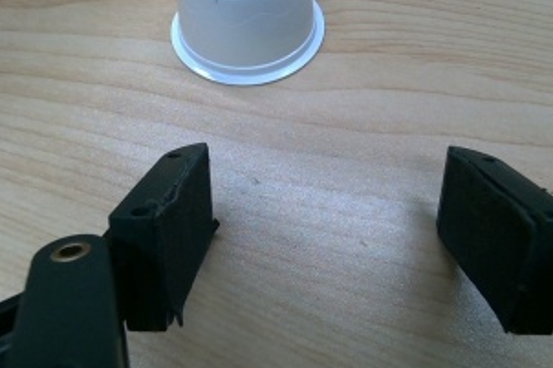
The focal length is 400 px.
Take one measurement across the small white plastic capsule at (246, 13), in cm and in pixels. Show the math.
Physical size ~ 5.2 cm
Edge pixels: (176, 13), (323, 13)
Size in the image = 323 - 176 = 147 px
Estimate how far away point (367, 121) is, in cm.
12.5
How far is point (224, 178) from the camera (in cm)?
11.5
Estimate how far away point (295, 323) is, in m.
0.10
